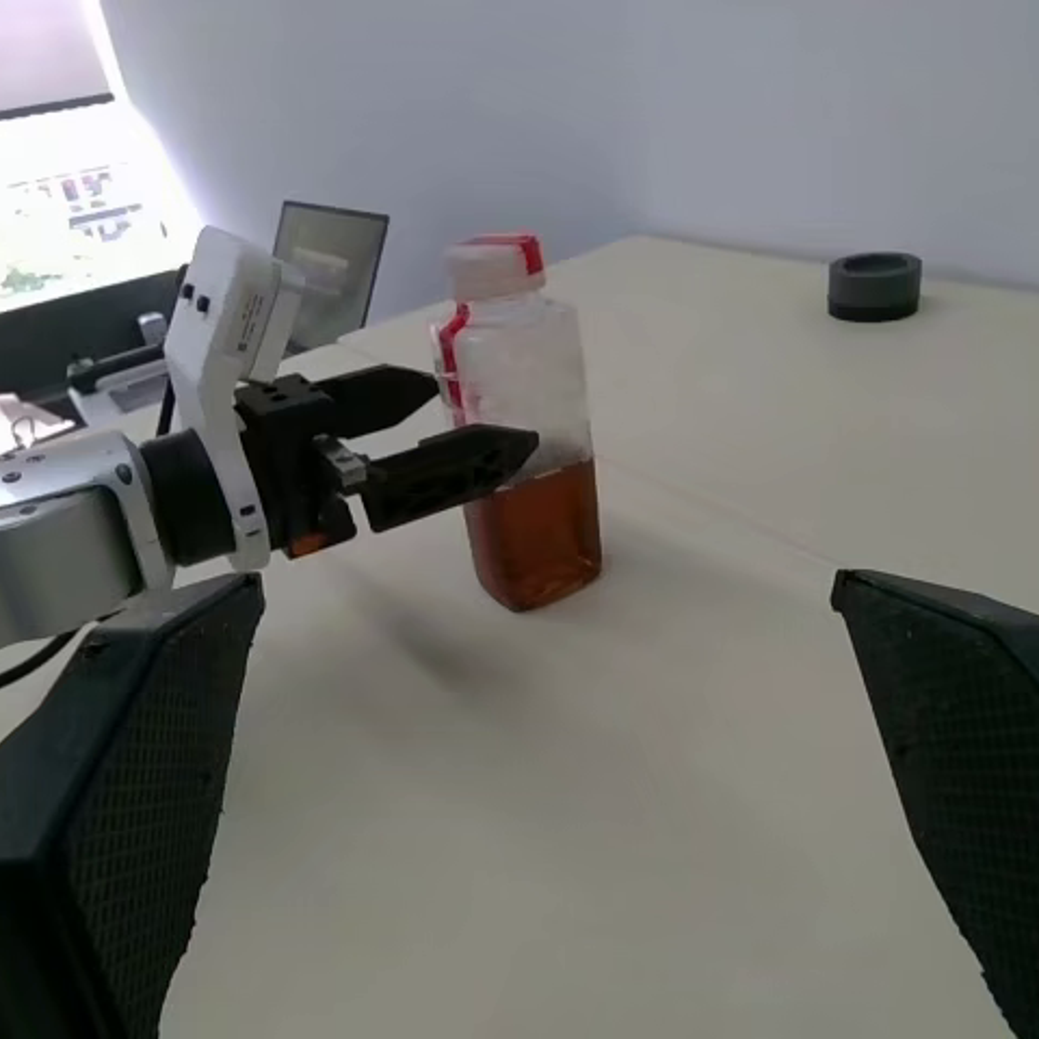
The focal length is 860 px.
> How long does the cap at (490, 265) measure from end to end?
35 millimetres
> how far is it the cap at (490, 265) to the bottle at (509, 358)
36 millimetres
